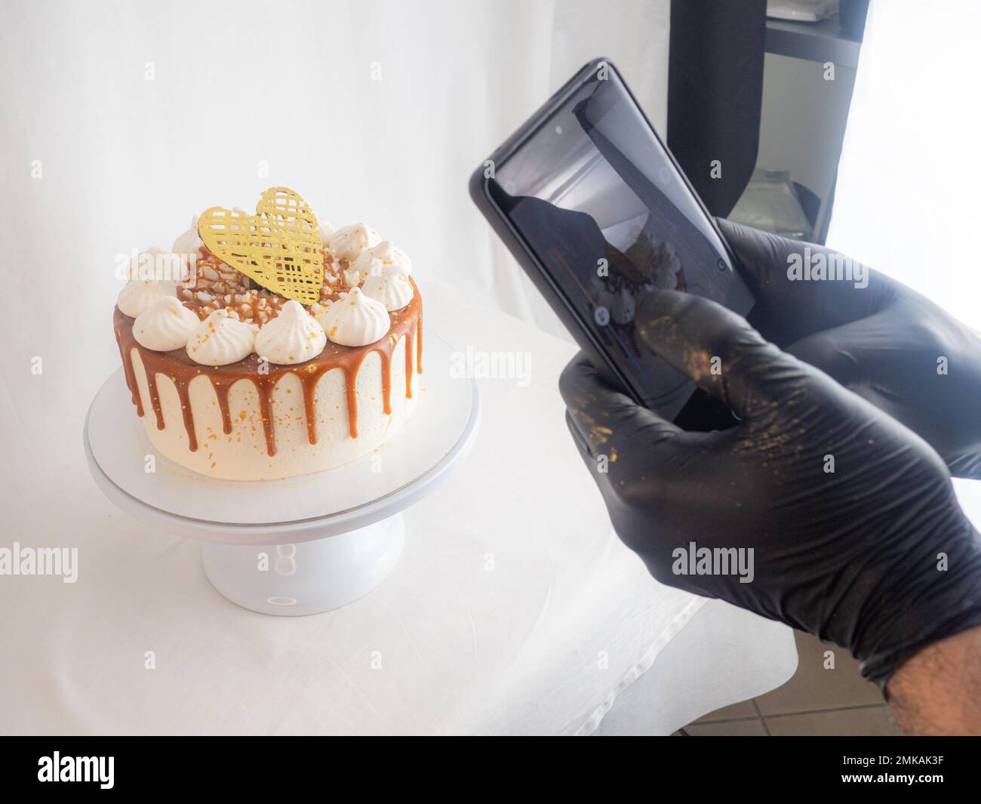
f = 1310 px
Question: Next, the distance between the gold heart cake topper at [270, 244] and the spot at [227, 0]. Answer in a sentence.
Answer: The segment joining the gold heart cake topper at [270, 244] and the spot at [227, 0] has a length of 28.6 centimeters.

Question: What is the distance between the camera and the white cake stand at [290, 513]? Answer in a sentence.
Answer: The white cake stand at [290, 513] sits 91.2 centimeters from the camera.

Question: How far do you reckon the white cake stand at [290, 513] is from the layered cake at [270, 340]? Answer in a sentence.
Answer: The white cake stand at [290, 513] and the layered cake at [270, 340] are 12.1 centimeters apart.

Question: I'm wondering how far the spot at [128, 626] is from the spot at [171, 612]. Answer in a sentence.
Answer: Measured point to point, the spot at [171, 612] and the spot at [128, 626] are 3.3 centimeters apart.

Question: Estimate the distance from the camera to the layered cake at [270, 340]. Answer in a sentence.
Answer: Relative to the camera, the layered cake at [270, 340] sits at a depth of 91.2 centimeters.

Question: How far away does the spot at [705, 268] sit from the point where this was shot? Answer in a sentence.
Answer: Looking through the camera, the spot at [705, 268] is about 86.2 centimeters away.

